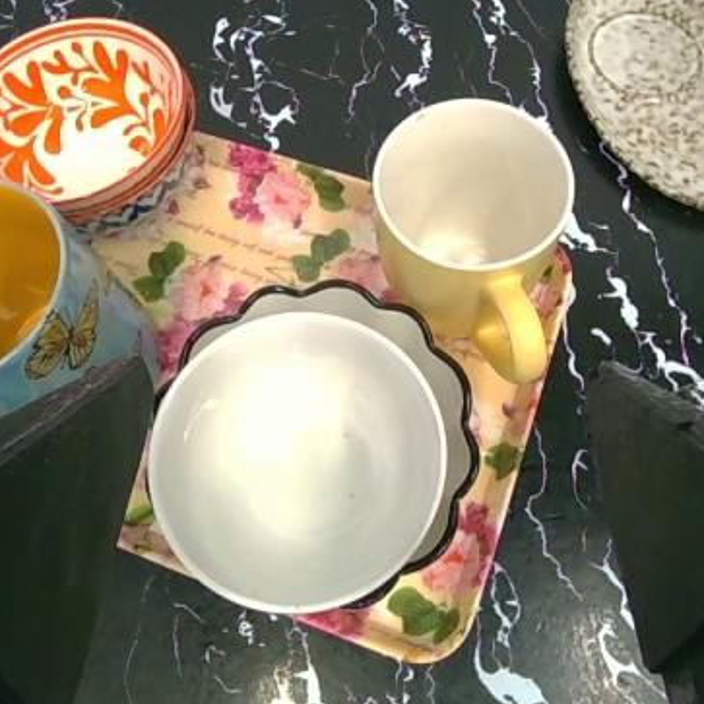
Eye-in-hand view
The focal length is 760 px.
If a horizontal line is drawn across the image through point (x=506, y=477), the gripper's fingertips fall above it.
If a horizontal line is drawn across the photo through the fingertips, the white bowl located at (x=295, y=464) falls below it.
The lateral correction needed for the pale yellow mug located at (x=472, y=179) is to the right.
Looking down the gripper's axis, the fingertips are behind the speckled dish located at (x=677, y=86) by 290 mm.
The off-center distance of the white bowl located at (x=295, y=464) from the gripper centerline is 34 mm to the left.
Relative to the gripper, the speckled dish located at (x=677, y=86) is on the right.
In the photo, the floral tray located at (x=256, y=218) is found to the left of the gripper.
